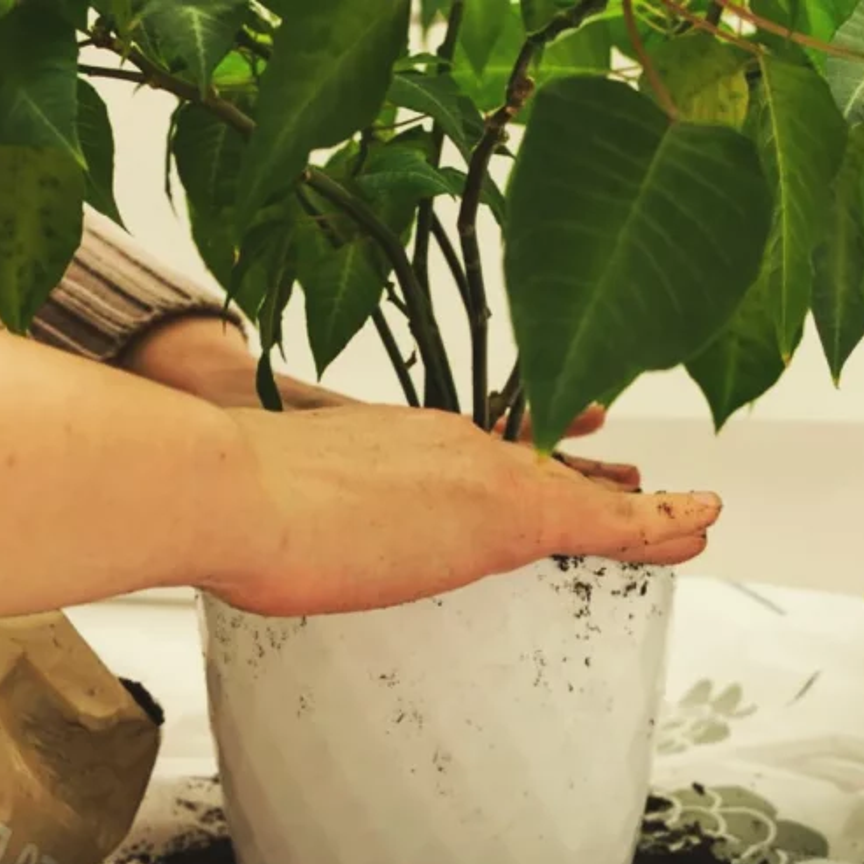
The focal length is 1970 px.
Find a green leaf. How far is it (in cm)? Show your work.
Pixel: (624, 242)
Edges: (551, 446), (659, 109)
Span in pixels = sqrt((659 - 551)^2 + (446 - 109)^2) = 354 px
Actual span ≈ 9.5 cm
Distance = focal length * actual span / span in pixels = 1970 * 9.5 / 354 = 52.9 cm
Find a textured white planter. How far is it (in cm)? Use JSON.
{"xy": [440, 775], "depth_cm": 73.4}
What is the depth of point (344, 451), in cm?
66.9
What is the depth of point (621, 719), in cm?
75.8
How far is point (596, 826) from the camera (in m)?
0.765
